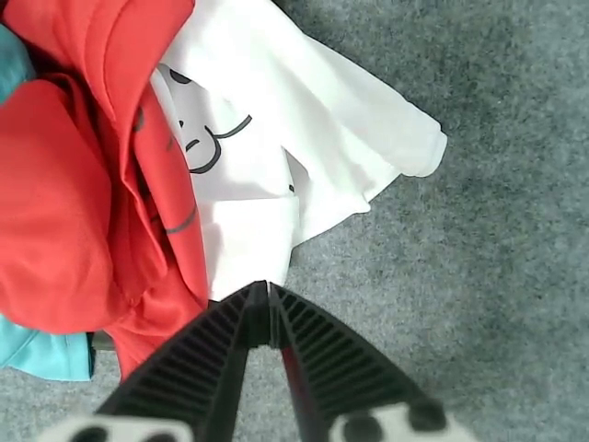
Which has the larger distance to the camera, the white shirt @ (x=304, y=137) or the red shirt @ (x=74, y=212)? The white shirt
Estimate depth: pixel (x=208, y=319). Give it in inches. 4.3 inches
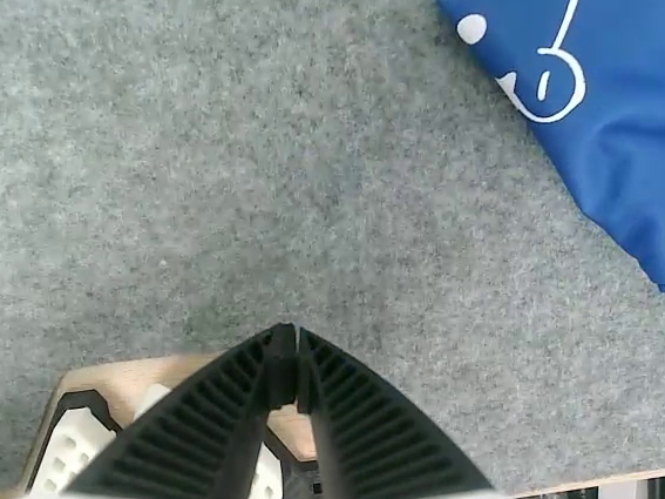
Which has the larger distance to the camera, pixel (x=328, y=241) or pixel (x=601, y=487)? Pixel (x=601, y=487)
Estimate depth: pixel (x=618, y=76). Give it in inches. 7.9 inches
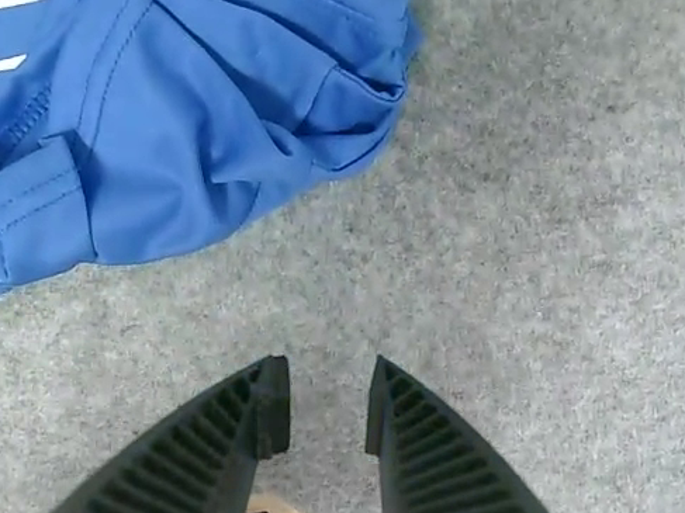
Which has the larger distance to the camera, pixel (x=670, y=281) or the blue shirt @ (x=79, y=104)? Pixel (x=670, y=281)
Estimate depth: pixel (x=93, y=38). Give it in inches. 8.7 inches
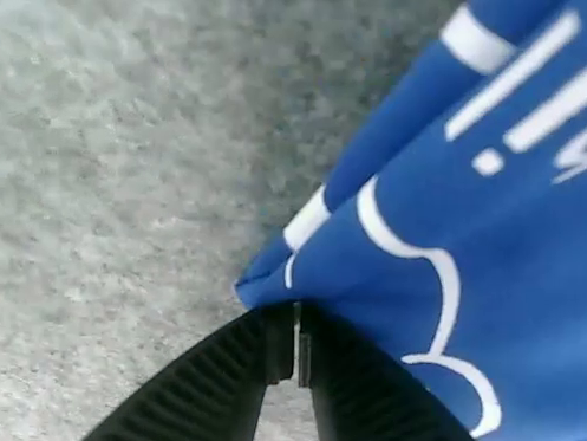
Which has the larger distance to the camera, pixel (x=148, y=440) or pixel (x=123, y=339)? Pixel (x=123, y=339)
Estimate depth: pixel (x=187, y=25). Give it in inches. 3.3 inches
